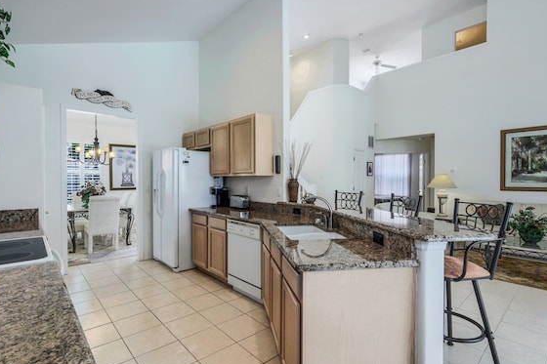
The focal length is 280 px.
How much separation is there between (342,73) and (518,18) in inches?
135

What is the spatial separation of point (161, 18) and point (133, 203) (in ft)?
12.9

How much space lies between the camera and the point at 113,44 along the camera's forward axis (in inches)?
166

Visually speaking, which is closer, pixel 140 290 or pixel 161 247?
pixel 140 290

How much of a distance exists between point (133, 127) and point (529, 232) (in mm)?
8584

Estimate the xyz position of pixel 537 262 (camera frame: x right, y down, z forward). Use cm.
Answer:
(408, 126, 431)

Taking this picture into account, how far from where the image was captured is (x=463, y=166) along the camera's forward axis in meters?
5.58

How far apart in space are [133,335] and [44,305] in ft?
6.00

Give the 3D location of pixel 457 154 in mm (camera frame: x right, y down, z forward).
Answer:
(3721, -547, 5661)

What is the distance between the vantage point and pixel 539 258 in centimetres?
373

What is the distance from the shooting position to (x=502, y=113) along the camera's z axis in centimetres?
508

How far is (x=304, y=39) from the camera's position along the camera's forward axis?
6889mm

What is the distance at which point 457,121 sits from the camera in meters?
5.66

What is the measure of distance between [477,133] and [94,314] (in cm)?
668

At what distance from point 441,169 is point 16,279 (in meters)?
6.68

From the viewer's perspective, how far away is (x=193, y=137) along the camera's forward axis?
4546 mm

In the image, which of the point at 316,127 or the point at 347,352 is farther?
the point at 316,127

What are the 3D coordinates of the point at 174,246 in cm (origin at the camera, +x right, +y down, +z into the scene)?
(-142, 92, 393)

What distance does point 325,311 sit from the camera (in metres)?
1.40

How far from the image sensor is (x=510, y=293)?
317cm

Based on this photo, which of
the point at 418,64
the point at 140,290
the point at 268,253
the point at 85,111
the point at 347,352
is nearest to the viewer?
the point at 347,352

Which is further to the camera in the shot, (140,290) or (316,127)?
(316,127)

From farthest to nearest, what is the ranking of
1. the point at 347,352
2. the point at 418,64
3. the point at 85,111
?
1. the point at 418,64
2. the point at 85,111
3. the point at 347,352
